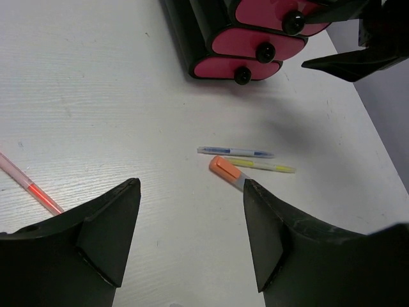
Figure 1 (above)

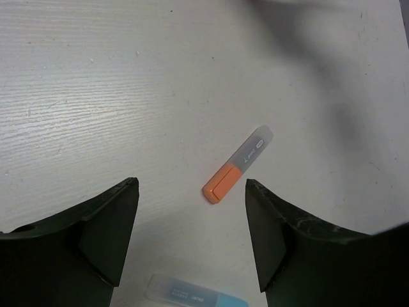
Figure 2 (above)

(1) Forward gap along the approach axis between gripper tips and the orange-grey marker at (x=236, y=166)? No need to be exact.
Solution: 9cm.
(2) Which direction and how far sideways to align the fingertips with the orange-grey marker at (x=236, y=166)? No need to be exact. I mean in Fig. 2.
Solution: Right: 5cm.
